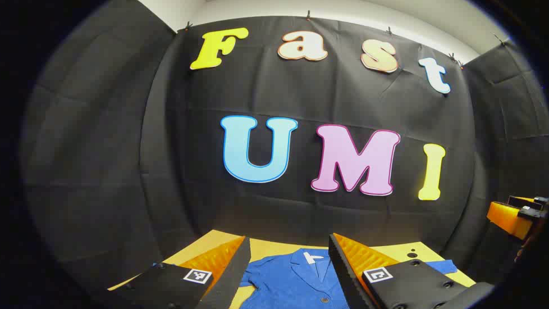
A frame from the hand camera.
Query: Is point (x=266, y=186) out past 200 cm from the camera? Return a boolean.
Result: false
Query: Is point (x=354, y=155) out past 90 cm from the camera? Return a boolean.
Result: false
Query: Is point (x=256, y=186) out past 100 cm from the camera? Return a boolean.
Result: false
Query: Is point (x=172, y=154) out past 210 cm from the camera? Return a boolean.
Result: false
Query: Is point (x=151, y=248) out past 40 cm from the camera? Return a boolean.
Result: true
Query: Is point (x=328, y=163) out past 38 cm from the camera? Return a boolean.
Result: true
